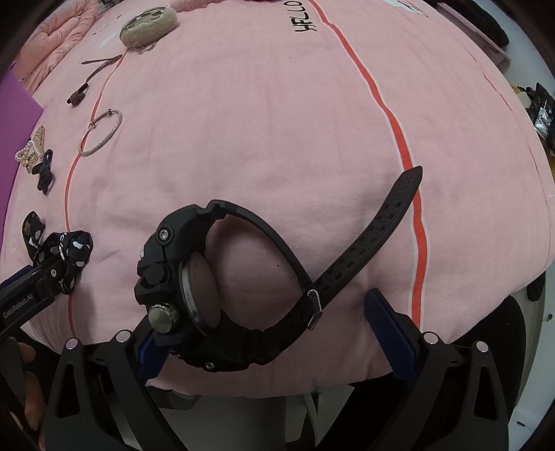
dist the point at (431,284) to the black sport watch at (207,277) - 11cm
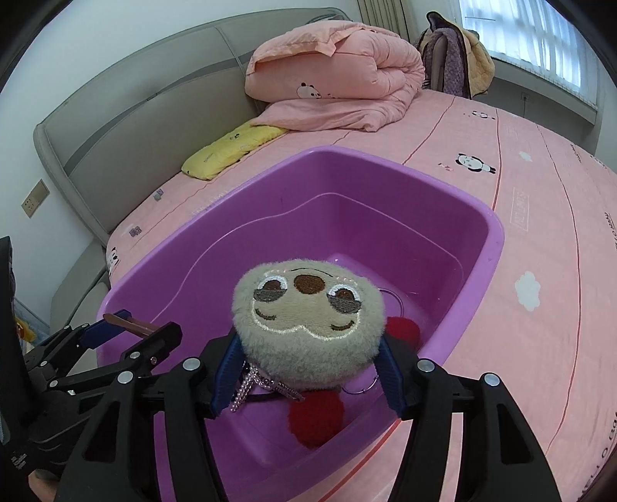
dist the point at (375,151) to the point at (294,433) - 67cm
